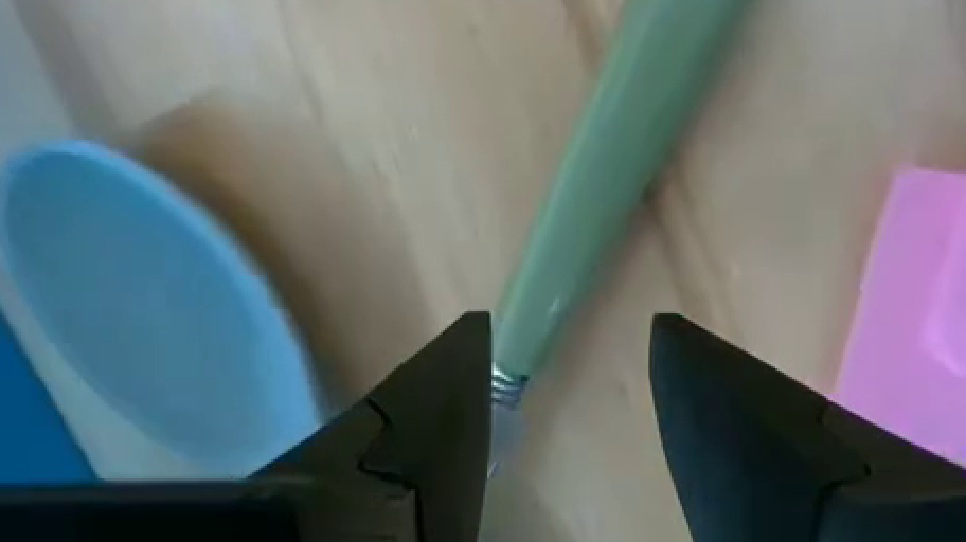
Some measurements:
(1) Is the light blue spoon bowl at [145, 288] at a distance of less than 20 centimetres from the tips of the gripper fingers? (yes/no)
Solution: yes
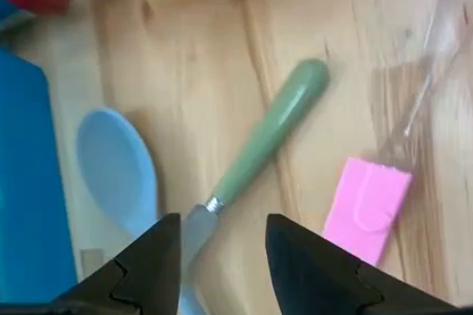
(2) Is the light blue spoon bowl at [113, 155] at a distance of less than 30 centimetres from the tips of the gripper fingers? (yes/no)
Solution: yes
